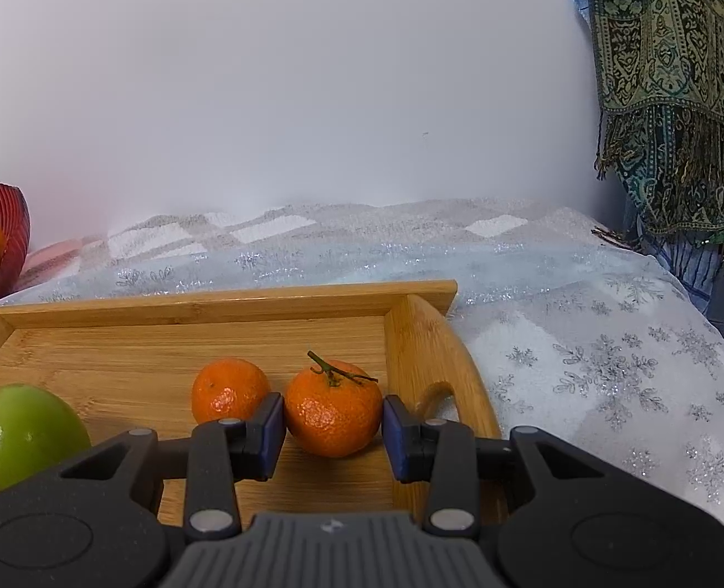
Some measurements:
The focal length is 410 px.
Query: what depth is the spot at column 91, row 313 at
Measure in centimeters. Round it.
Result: 24 centimeters
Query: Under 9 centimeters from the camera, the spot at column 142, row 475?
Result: yes
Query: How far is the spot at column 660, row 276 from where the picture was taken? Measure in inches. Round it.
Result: 11 inches
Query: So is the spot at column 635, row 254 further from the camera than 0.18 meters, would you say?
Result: yes
